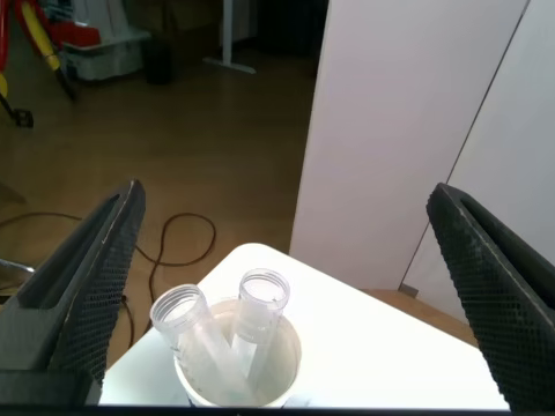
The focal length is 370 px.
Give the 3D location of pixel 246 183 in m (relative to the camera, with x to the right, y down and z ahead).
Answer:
(-0.156, -0.123, 1.855)

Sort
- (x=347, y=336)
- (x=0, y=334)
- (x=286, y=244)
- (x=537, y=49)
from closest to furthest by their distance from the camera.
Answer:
(x=0, y=334) < (x=347, y=336) < (x=537, y=49) < (x=286, y=244)

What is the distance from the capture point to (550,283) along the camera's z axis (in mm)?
81

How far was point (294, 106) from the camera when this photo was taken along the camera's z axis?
8.491 ft

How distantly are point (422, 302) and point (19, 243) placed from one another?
152.0 cm

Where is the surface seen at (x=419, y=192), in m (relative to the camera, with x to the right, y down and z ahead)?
(0.385, -0.043, 1.051)

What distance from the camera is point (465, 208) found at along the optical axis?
0.346ft

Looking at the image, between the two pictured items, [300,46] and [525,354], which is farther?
[300,46]

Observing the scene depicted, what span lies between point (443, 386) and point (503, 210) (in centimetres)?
83.0

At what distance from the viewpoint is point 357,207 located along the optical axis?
1079 millimetres

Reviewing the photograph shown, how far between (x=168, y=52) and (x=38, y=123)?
3.690 feet

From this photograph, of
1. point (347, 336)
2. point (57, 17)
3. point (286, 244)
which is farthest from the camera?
point (57, 17)

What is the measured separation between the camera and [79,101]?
2.463m

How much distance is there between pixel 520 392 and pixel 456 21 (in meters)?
0.878

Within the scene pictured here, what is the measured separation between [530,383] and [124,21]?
11.727 ft

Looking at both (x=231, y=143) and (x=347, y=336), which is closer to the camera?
(x=347, y=336)

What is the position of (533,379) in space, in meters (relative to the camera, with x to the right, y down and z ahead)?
(0.050, 0.033, 0.076)

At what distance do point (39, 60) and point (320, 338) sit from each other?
364.5cm

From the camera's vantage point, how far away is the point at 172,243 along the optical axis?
1483 millimetres

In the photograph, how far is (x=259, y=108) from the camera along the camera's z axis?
2541 mm

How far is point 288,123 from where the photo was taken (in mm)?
2393

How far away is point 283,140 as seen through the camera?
2214 mm
